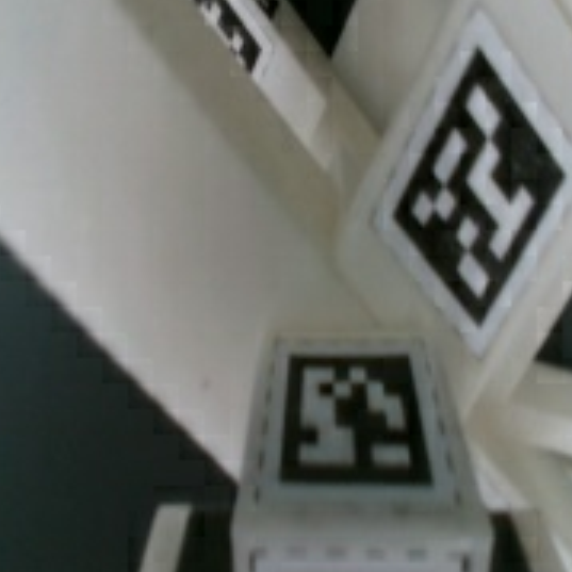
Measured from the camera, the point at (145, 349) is 3.7 inches away.
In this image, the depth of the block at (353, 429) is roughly 2.7 inches.
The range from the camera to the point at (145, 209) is 3.4 inches.
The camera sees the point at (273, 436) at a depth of 2.7 inches.
